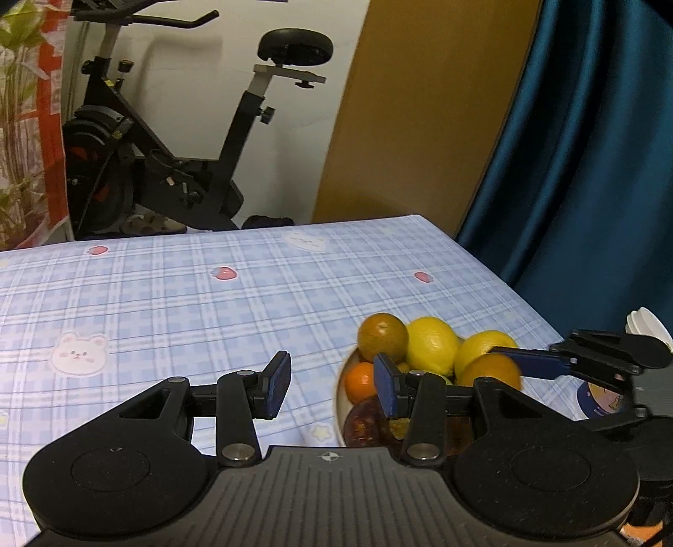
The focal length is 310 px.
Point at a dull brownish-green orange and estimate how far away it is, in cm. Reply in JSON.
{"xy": [382, 339], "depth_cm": 23.8}
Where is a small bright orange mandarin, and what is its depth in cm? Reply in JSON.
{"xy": [360, 381], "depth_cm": 21.6}
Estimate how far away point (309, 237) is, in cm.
41.0
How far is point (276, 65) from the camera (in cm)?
70.2
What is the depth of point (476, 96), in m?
0.473
